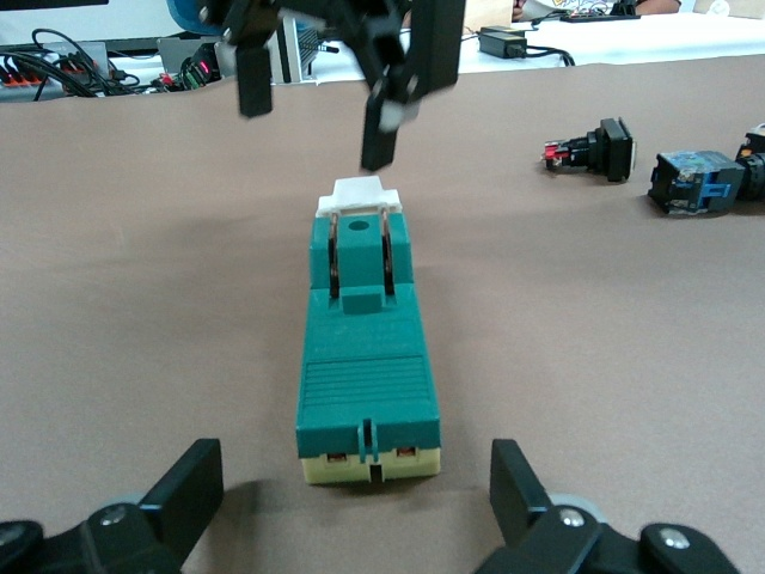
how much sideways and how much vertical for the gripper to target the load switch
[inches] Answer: 0.1 inches to the right; 1.6 inches up
